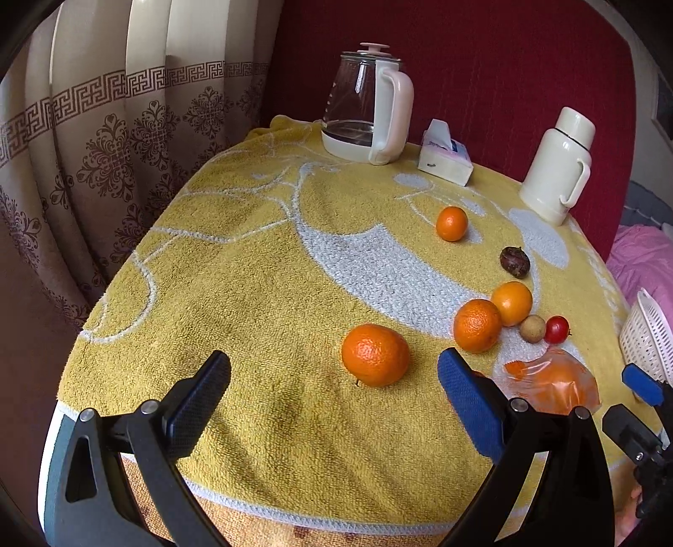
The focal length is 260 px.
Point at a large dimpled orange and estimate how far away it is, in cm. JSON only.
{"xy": [376, 354], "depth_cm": 13.0}
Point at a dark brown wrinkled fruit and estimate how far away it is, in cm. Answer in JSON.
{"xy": [515, 262], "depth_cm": 23.2}
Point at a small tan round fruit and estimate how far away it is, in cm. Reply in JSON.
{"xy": [532, 329], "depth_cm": 17.1}
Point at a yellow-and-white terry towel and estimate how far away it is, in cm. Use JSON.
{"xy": [235, 294], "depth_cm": 18.1}
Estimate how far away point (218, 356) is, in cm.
10.0
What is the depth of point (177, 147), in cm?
51.2
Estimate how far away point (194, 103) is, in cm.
47.1
